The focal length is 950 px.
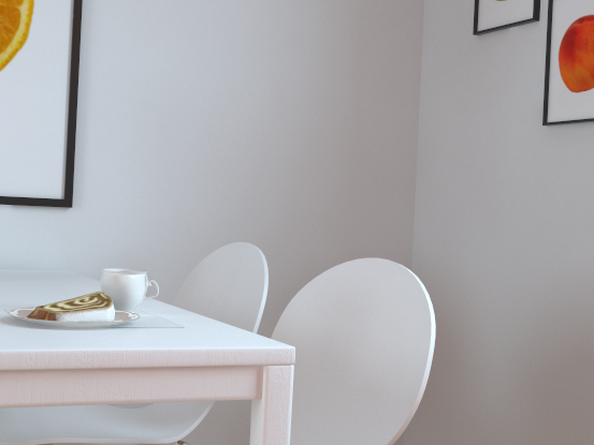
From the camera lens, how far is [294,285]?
272cm

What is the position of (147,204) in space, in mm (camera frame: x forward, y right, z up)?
(2513, -398, 49)

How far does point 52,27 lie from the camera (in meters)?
2.37

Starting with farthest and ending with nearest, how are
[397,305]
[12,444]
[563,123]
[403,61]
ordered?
[403,61] > [563,123] > [12,444] > [397,305]

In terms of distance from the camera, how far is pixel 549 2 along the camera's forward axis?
2381mm

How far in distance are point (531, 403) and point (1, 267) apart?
136 centimetres

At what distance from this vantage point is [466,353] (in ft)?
8.69

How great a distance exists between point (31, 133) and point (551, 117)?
1287 millimetres

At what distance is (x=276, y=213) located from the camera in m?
2.69

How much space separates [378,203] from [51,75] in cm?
103

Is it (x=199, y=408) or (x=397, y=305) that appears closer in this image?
(x=397, y=305)

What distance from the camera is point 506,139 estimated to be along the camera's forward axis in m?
2.53

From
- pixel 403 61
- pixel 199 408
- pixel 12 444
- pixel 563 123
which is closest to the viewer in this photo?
pixel 12 444

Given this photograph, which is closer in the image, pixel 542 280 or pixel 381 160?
pixel 542 280

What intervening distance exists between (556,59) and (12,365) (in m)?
1.69

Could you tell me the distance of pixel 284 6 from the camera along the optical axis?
8.78 ft

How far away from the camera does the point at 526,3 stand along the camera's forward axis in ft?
8.09

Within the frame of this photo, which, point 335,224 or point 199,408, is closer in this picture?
point 199,408

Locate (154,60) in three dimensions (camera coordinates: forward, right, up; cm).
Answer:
(251, -38, 43)

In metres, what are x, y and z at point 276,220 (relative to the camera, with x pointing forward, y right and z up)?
(2.69, -0.06, 0.01)

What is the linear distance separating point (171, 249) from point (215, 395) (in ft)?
4.44

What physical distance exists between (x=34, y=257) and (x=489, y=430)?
4.15 feet

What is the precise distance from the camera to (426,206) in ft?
9.31
